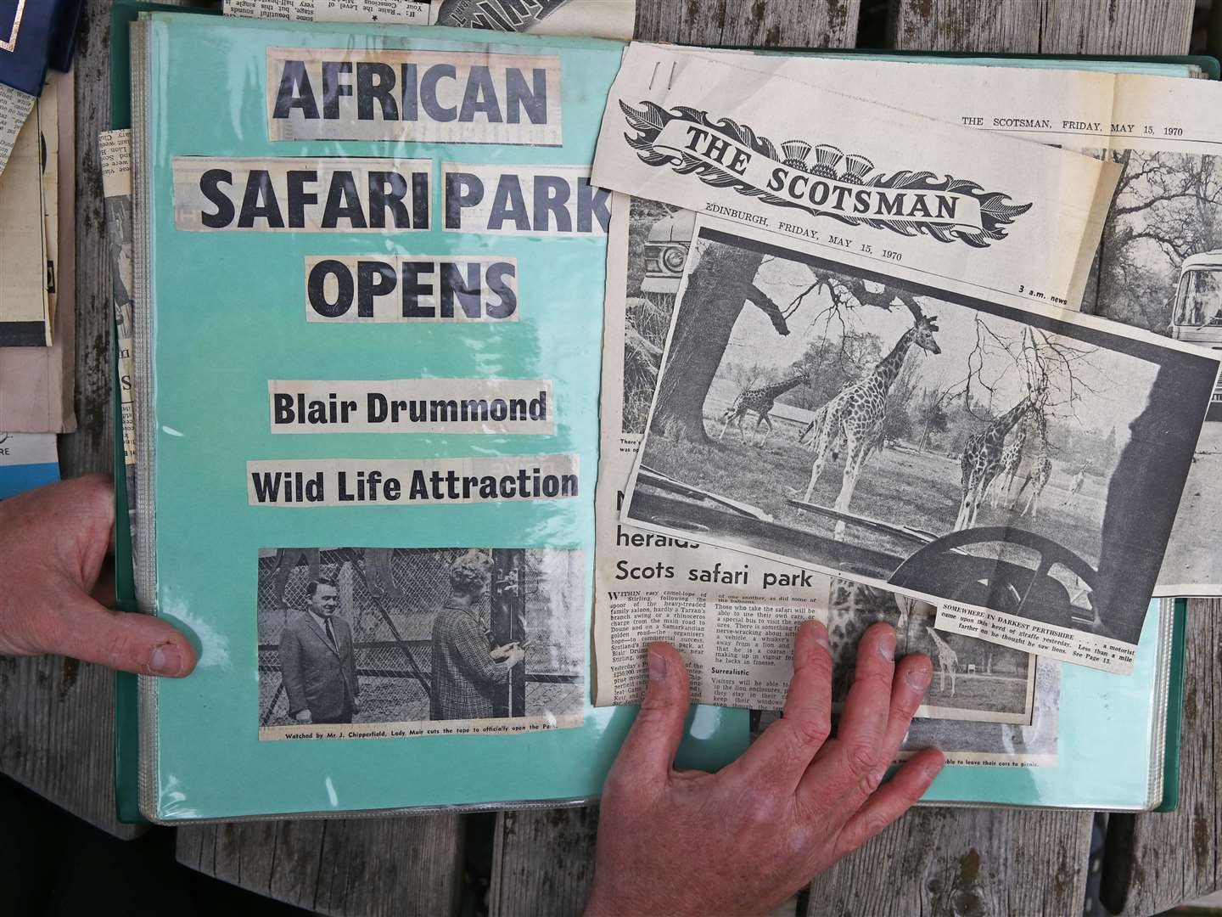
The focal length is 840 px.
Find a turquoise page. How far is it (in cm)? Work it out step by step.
Location: (372, 542)
Endpoints: (344, 25), (394, 806)
Size in the image = √((394 - 344)² + (806 - 25)²) = 783 px
True size ≈ 30.5 cm
Depth = focal length · true size / size in the image = 840 · 30.5 / 783 = 32.7 cm
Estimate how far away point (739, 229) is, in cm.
32.7
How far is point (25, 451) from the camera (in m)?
0.353
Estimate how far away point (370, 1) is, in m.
0.323
